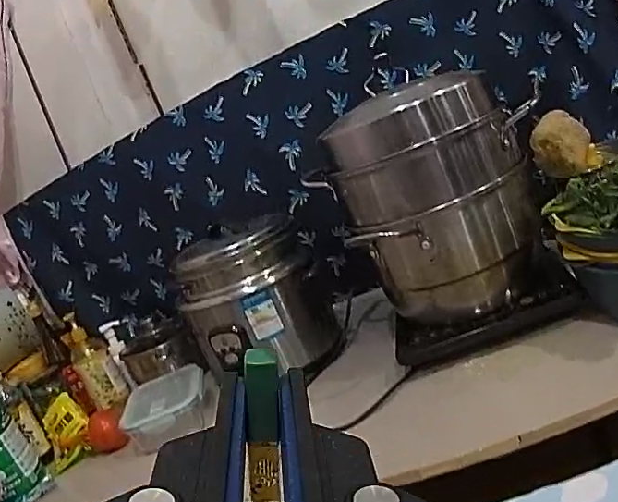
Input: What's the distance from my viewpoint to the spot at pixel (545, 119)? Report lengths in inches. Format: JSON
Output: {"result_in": 32.4}
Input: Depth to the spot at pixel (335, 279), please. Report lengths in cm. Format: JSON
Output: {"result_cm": 118.6}
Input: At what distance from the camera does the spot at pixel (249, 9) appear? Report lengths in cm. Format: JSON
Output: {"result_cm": 115.6}
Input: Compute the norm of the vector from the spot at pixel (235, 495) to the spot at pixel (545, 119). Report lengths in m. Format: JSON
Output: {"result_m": 0.869}
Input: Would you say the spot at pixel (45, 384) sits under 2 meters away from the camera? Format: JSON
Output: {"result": true}
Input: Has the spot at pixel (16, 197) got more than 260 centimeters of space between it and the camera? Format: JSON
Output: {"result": false}
